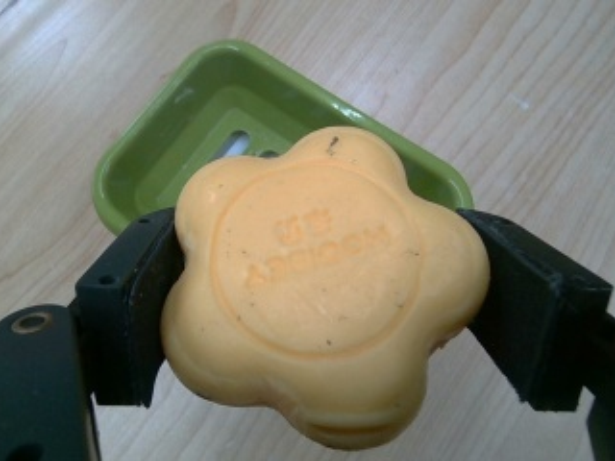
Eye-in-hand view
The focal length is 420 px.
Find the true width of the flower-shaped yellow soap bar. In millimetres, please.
48 mm
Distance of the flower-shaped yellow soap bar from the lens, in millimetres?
It's about 58 mm away.
